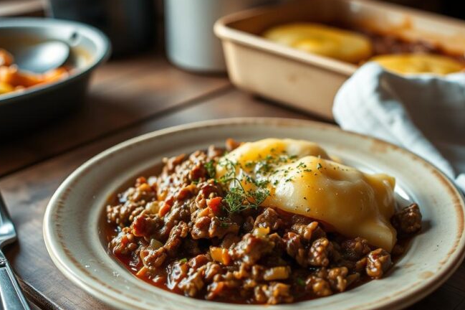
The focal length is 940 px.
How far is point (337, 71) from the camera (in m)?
0.749
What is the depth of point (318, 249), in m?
0.539
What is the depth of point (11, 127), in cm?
73.1
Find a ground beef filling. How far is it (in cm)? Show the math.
Location: (236, 242)
Edges: (108, 218), (387, 268)
Apparent span = sqrt((387 - 108)**2 + (268 - 218)**2) = 283 px
Actual span ~ 16.7 cm
Depth = focal length * actual span / apparent span = 940 * 16.7 / 283 = 55.5 cm
